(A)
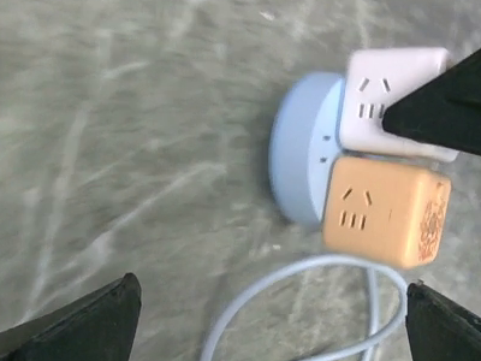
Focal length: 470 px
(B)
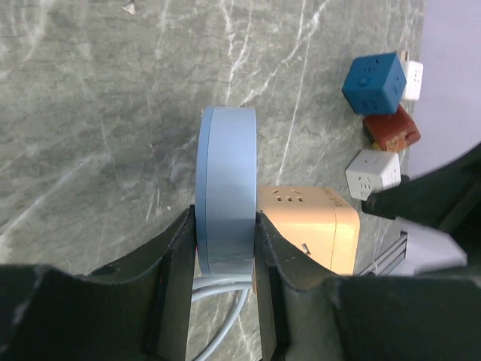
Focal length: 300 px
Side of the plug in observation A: right.
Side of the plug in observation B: right.
